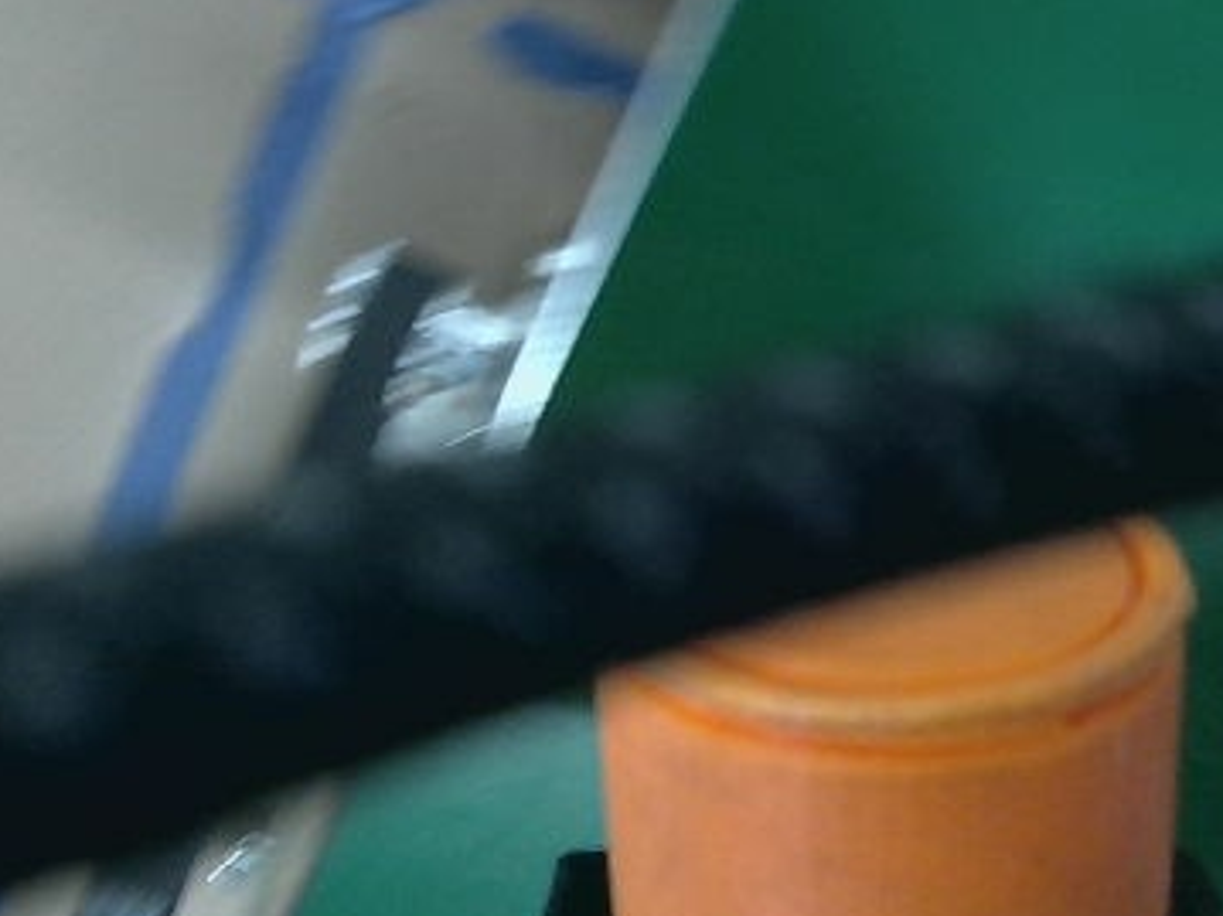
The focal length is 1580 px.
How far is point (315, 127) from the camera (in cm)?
25.0
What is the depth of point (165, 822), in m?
0.119
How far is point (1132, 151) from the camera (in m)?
0.189
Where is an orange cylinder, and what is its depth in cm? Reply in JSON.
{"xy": [894, 801], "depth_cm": 11.5}
